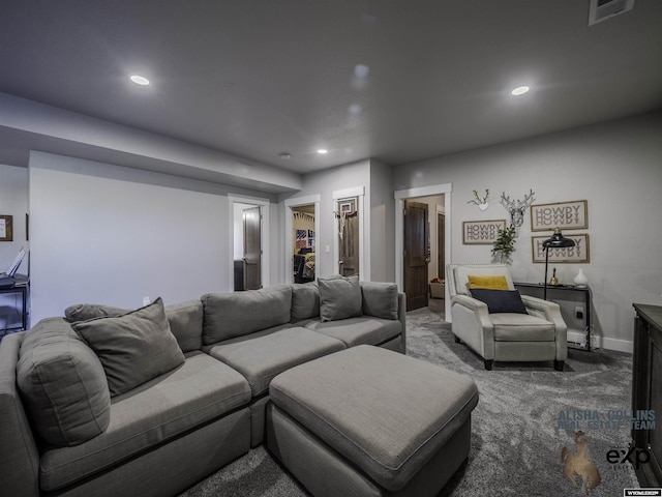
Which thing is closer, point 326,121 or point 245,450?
point 245,450

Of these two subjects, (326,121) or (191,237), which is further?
(191,237)

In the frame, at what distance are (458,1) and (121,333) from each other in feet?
8.74

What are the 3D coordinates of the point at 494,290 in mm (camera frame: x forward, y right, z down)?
(3211, 1890, 483)

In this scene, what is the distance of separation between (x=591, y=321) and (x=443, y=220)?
432 centimetres

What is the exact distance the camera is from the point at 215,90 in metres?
2.54

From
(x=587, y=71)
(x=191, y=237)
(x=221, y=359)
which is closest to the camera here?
(x=221, y=359)

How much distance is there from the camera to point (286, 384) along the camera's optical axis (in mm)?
1548

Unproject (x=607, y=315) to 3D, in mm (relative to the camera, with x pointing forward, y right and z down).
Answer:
(3242, 3221, 777)

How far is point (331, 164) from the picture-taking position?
15.8 feet

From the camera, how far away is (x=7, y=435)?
0.96 m

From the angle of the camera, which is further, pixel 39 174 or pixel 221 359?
pixel 39 174

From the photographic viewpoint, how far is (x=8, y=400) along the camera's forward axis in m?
0.97

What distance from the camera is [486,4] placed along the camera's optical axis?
1.65 m

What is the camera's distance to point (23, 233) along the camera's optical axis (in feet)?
12.6

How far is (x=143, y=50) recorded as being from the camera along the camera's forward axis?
2.01 meters

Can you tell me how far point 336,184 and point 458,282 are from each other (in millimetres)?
2567

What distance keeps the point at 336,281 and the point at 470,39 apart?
7.31ft

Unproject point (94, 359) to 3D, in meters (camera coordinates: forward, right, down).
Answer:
(1.34, -1.13, 0.53)

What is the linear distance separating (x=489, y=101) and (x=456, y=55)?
0.93 metres

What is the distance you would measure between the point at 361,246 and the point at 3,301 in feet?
16.2

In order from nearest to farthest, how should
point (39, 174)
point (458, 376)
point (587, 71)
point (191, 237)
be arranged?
point (458, 376)
point (587, 71)
point (39, 174)
point (191, 237)

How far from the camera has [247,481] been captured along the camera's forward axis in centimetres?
145
